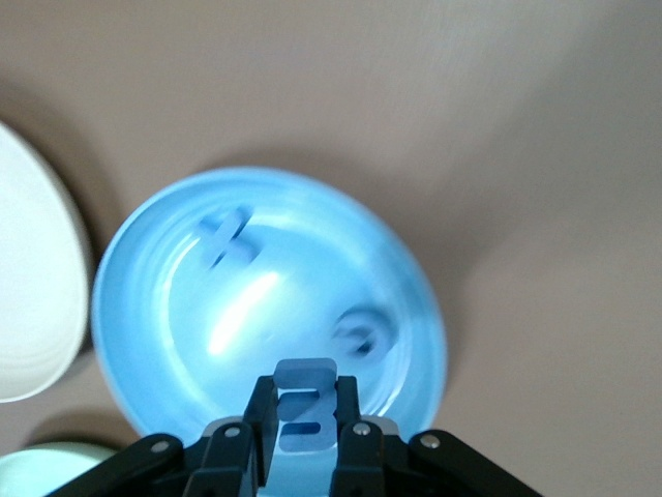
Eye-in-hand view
In this photo, does the point at (81, 289) lie less than 20 inches from the point the shot was taken from? Return a boolean.
Answer:
True
Tell me how far into the scene the point at (128, 270) sits, measured from the camera.
Answer:
9.2 inches.
Give the depth of the point at (579, 208) relative to the camera.
Answer:
It's 7.6 inches away.
The point at (579, 208) to the point at (474, 476), how far?
Answer:
That's roughly 6.0 inches.
what depth is the point at (349, 50) at
Answer:
7.7 inches or so.
